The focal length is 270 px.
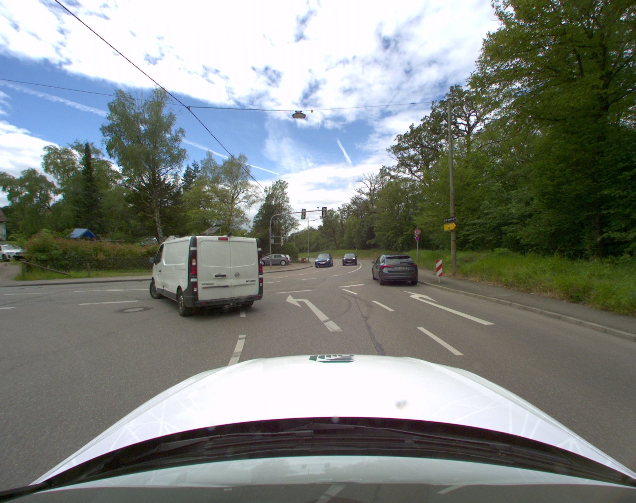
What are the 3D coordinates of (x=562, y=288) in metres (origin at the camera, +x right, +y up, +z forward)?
(6.77, -1.02, 7.31)

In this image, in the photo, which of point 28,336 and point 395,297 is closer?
point 28,336

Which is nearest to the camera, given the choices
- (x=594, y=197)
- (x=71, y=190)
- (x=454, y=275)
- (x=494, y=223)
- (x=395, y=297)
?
(x=395, y=297)

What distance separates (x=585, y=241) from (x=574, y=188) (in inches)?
105

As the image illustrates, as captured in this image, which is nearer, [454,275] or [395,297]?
[395,297]

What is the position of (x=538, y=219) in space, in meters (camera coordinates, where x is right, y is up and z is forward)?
(11.18, 1.59, 13.41)

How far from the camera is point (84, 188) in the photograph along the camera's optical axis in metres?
37.5

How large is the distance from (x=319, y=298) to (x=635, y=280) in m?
7.86

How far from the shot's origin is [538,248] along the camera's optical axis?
1398 cm

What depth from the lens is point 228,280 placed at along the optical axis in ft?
21.3

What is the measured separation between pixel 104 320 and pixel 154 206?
988 inches

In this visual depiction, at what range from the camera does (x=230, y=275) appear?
6506mm

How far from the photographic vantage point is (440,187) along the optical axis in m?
21.6

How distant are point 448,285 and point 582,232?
7.81 meters

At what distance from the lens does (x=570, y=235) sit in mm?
12876

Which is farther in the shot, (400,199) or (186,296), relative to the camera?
(400,199)

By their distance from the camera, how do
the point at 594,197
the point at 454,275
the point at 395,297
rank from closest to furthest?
1. the point at 395,297
2. the point at 594,197
3. the point at 454,275

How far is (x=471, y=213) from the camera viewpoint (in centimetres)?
1960

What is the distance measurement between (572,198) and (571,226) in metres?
6.56

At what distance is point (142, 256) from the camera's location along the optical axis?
74.5 ft

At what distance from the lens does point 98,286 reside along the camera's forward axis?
13.9 metres

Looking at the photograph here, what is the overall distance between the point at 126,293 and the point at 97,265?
475 inches

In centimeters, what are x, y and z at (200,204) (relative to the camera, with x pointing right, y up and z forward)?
(-1764, 694, 4178)
